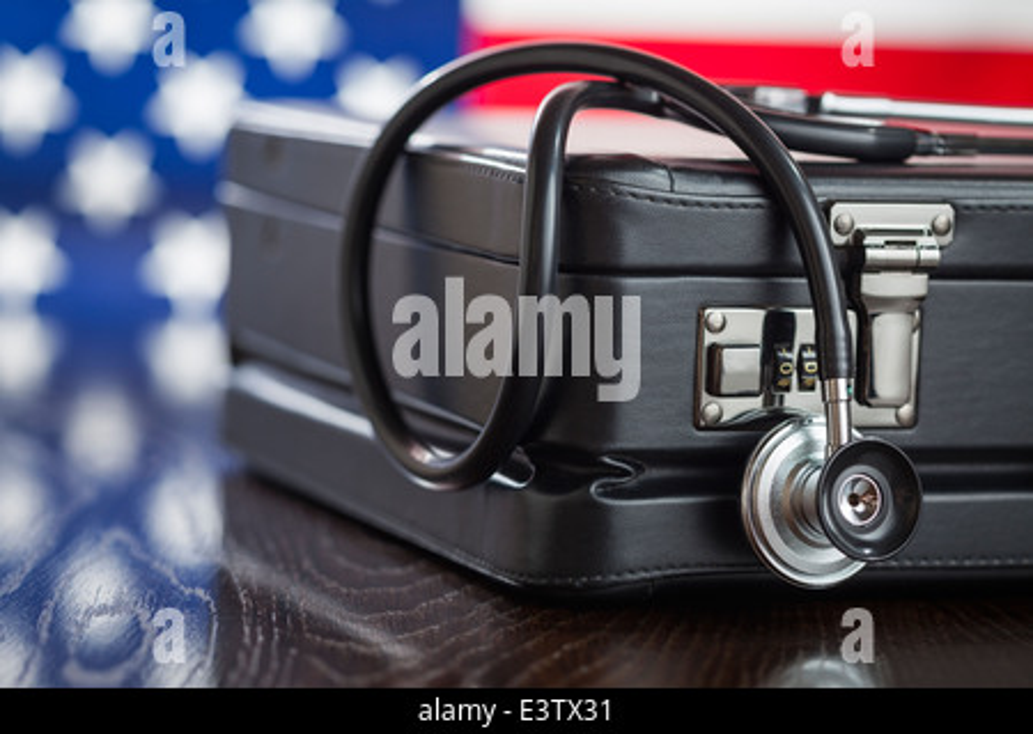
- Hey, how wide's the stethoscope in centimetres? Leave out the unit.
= 13.7
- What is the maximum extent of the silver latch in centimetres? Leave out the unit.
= 5.6
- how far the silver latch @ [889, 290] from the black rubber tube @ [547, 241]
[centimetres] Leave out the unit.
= 10.0
